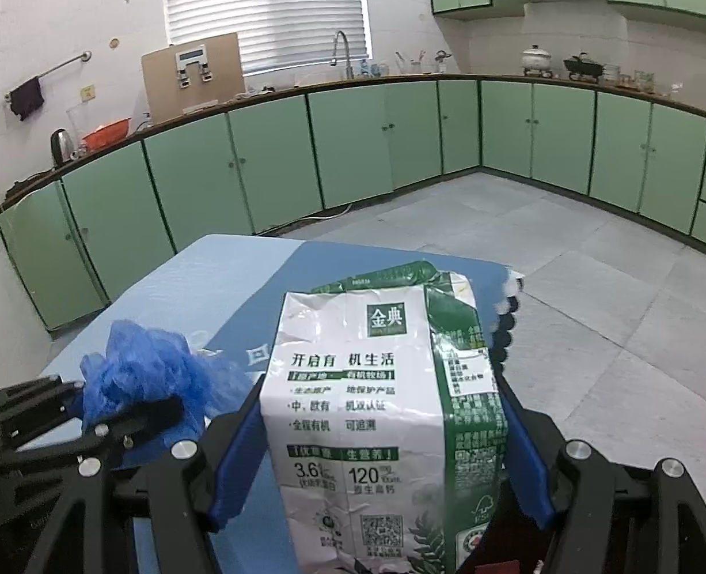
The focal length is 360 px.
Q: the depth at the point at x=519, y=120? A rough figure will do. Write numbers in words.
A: Two hundred one centimetres
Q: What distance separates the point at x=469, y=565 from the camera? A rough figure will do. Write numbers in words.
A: Forty-five centimetres
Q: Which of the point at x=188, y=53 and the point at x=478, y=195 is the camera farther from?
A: The point at x=478, y=195
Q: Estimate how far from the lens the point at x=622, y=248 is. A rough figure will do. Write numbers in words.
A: One hundred thirty-five centimetres
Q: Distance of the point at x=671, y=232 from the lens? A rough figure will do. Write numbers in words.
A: One hundred thirty-five centimetres
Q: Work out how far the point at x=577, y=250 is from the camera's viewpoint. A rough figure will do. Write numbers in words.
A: One hundred thirty-nine centimetres
